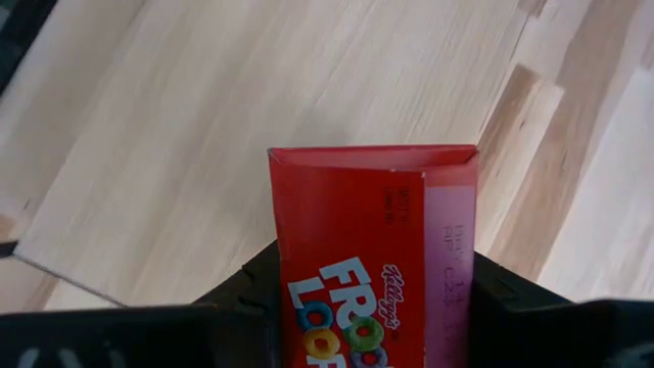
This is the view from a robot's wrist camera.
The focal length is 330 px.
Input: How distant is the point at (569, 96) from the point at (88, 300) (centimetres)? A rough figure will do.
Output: approx. 39 cm
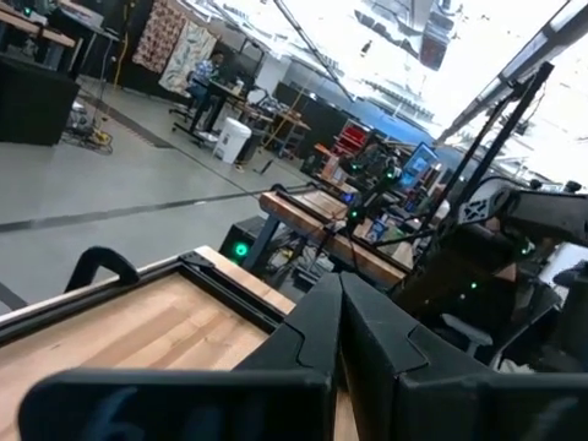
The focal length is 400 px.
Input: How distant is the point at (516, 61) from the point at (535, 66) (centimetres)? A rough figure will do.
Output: approx. 18 cm
